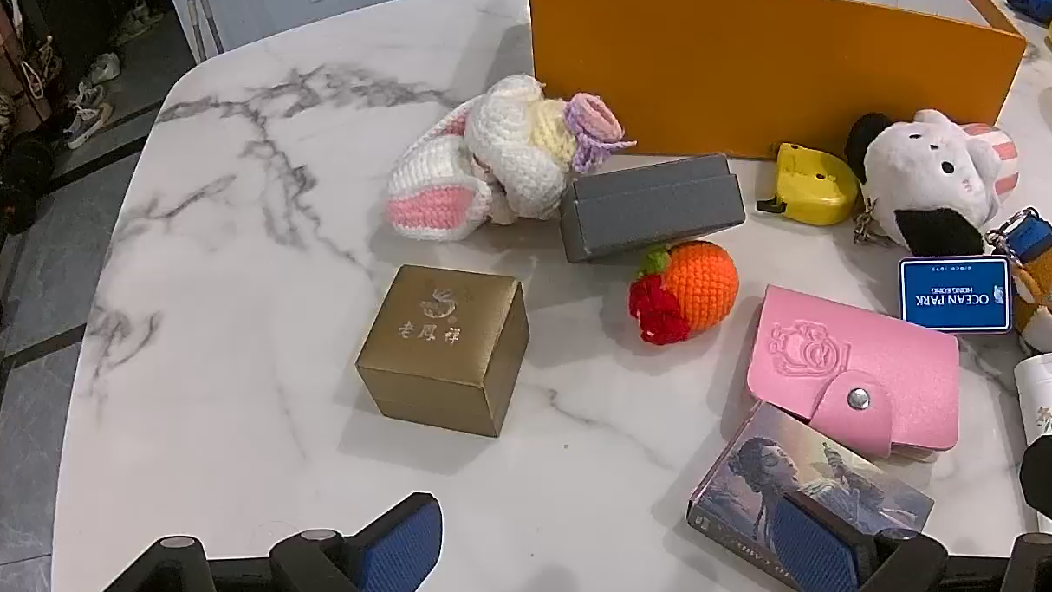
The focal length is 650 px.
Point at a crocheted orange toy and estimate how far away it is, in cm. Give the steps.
Pixel: (685, 287)
Edges: (628, 302), (738, 280)
Apparent size = √((738 − 628)² + (302 − 280)²) = 112 px
Physical size ≈ 5.1 cm
Distance = focal length × physical size ÷ apparent size = 650 × 5.1 ÷ 112 = 29.6 cm
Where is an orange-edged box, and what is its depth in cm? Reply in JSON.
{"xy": [729, 24], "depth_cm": 31.1}
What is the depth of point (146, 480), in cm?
26.4
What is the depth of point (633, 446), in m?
0.28
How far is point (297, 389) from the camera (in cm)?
29.5
